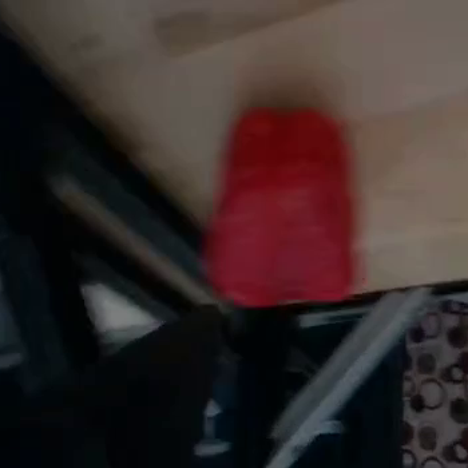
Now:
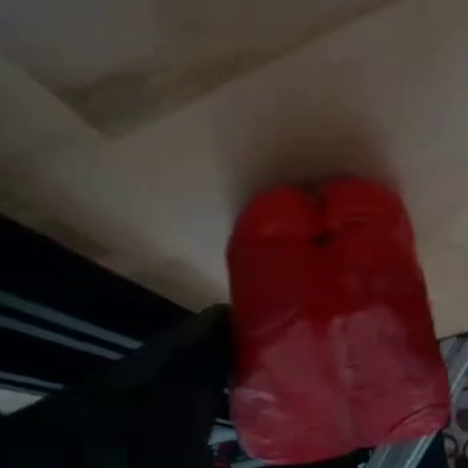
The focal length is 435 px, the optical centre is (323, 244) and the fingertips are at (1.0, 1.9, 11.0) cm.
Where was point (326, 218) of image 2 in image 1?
[288, 129]
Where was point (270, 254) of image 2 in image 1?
[251, 146]
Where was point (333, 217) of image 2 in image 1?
[296, 129]
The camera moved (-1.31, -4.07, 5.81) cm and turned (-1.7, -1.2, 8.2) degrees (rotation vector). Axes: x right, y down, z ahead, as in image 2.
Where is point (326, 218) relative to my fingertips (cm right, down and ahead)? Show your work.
Same point in image 1: (288, 129)
Lens distortion: small
Without the rotation = (288, 129) rotated by (1.7, 1.2, -8.2) degrees = (280, 121)
Shift in y = 121 − 218 = -97 px
Pixels from centre = 121 − 244 = -123 px
Depth = (focal length × move down − pixels from centre × move ahead) / shift = (435 × (-4.07) − (-123) × 5.81) / (-97) = (-1770.45 − (-714.63)) / (-97) = -1055.82 / (-97) = 10.9 cm
Right of the camera = (x − centre x) × depth / focal length = (326 − 323) × 10.9 / 435 = 0.1 cm
Down from the camera = (y − centre y) × depth / focal length = (218 − 244) × 10.9 / 435 = -0.7 cm
Offset = (right, down, depth) − fingertips = (0.1, -0.7, 10.9) − (1.0, 1.9, 11.0) = (-0.9, -2.6, -0.1) cm
Between the fingers? no
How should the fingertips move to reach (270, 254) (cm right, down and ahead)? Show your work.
Same point in image 1: (251, 146)
Lens distortion: small
Without the rotation = (251, 146) rotated by (1.7, 1.2, -8.2) degrees = (246, 143)
Shift in y = 143 − 254 = -111 px
Pixels from centre = 143 − 244 = -101 px
Depth = (focal length × move down − pixels from centre × move ahead) / shift = (435 × (-4.07) − (-101) × 5.81) / (-111) = (-1770.45 − (-586.81)) / (-111) = -1183.64 / (-111) = 10.7 cm
Right of the camera = (x − centre x) × depth / focal length = (270 − 323) × 10.7 / 435 = -1.3 cm
Down from the camera = (y − centre y) × depth / focal length = (254 − 244) × 10.7 / 435 = 0.2 cm
Offset = (right, down, depth) − fingertips = (-1.3, 0.2, 10.7) − (1.0, 1.9, 11.0) = (-2.3, -1.7, -0.3) cm
Between the fingers? maybe
